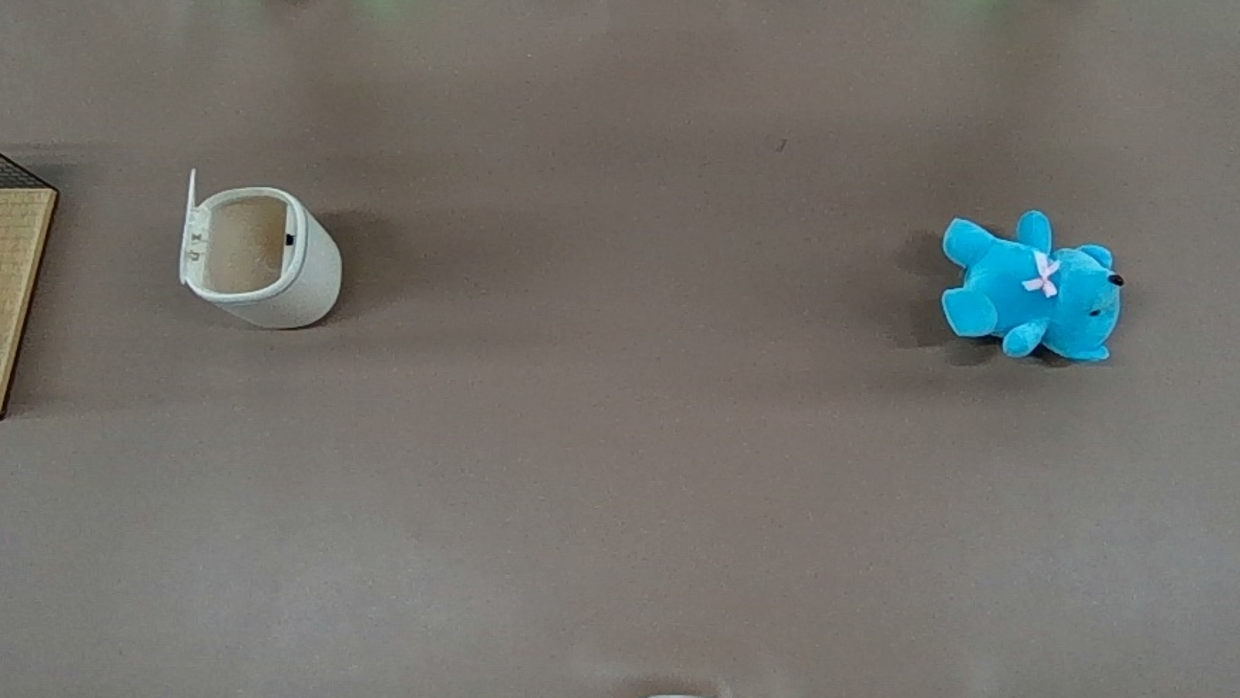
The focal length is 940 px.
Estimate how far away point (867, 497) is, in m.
1.04
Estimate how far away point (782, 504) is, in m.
1.04
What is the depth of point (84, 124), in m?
1.23
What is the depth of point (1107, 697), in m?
0.96
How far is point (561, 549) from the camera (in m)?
1.03
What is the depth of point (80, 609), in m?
1.01
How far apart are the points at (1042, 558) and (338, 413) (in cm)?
80.3
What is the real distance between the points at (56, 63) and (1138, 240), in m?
1.42
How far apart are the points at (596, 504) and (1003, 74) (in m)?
0.76
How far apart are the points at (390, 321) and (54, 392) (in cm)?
39.8
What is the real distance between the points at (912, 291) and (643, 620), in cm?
48.5
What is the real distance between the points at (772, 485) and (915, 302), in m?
0.28
